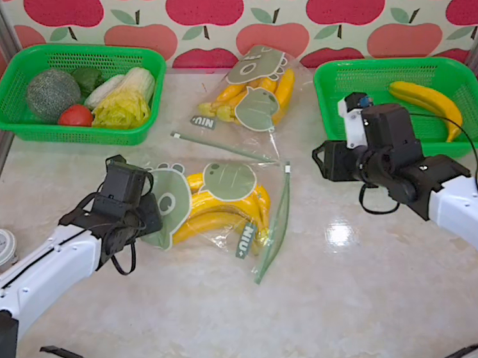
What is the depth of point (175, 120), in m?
1.132
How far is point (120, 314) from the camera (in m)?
0.848
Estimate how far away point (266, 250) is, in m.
0.856
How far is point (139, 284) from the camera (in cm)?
88.9
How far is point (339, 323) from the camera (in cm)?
84.0
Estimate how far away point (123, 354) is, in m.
0.810
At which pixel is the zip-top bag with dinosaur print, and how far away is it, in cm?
(220, 203), 88.5 cm
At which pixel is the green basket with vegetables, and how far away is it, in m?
(74, 93), 1.080 m
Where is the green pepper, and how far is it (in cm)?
(87, 79), 115.0 cm
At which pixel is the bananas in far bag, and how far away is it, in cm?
(223, 106), 108.9 cm
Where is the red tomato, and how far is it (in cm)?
(77, 115), 105.8 cm
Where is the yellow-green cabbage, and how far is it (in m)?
(122, 101), 1.029 m
